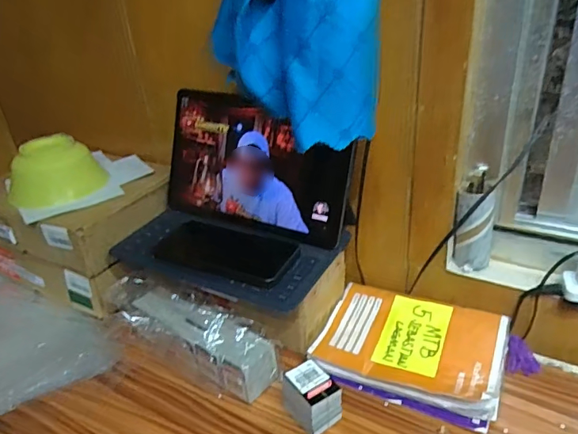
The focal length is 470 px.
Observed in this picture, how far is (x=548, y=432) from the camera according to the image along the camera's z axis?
46.4 centimetres

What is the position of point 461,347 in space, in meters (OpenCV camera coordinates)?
(0.199, 0.150, 0.545)

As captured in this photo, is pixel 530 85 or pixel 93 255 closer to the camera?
pixel 530 85

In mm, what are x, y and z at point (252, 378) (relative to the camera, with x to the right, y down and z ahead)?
(-40, 174, 508)

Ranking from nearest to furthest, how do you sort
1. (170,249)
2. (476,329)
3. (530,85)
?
(530,85) < (476,329) < (170,249)

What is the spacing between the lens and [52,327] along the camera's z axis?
0.631 meters

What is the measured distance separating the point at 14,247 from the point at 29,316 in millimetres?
101

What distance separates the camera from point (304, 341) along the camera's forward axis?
22.15 inches

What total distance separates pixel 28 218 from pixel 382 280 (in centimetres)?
47.0

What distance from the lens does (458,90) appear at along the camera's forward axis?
48.2cm

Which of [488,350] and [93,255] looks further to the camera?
[93,255]

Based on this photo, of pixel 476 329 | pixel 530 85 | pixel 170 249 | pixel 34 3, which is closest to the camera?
pixel 530 85

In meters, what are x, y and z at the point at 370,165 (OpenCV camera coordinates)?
(0.099, -0.062, 0.577)

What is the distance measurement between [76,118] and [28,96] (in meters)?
0.114

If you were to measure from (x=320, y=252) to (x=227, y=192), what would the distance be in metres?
0.157

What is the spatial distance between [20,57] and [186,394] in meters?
0.834

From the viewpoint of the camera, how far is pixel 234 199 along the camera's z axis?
2.061 feet

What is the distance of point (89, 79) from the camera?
1129 mm

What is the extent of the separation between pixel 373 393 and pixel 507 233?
269 mm

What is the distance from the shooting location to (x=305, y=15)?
0.398m

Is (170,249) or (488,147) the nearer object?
(488,147)

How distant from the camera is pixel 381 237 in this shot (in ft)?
2.019

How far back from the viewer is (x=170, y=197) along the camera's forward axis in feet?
2.235
